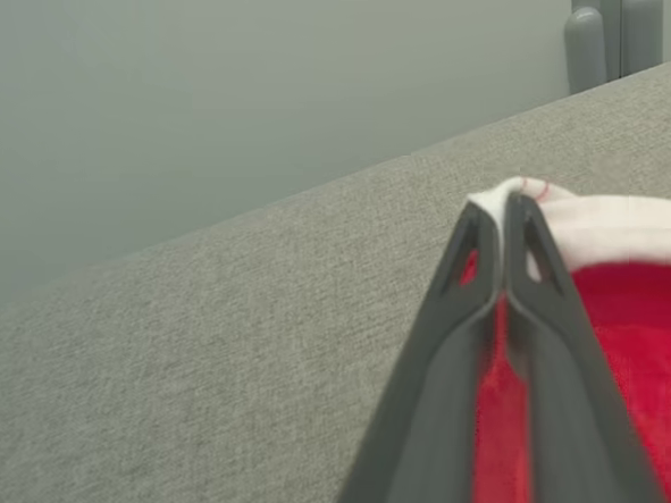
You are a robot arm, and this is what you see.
Roughly how far is the point at (60,225) from the point at (279,387) in the actual scene? Roughly is fine. -> 18 in
What distance is the point at (194,363) from the camera at? Roughly is fine. -> 8 in
Camera-to-point at (466,44) range? Roughly is fine. -> 19 in
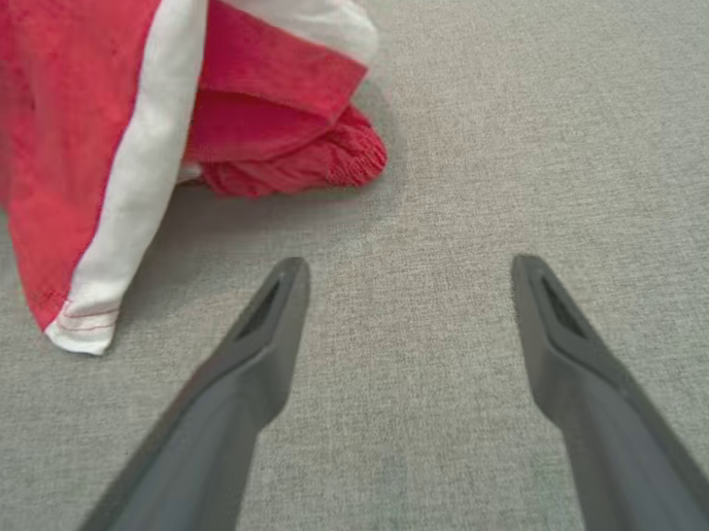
Roughly how far is the point at (385,5) from the point at (490,89) in the actual scene? Roughly is fine. -> 5 in
What distance is the point at (163,228) from the camera at? Roughly is fine. -> 9 in
Camera-to-point at (410,246) range? Roughly is fine. -> 8 in
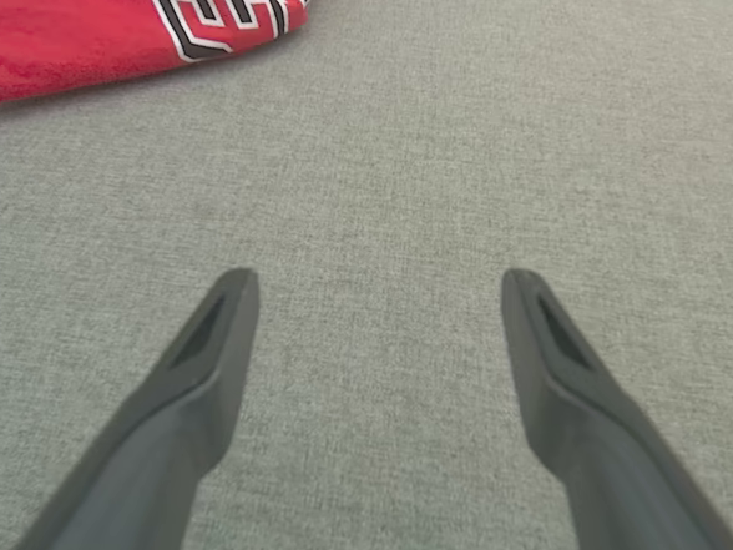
Roughly how far is the point at (476,50) from the point at (708,218) in the actual scene? Roughly is fine. -> 5 in
What distance is the point at (47,427) from the camera at? Roughly is fine. -> 6 in
Camera-to-point at (476,50) range? Roughly is fine. -> 11 in
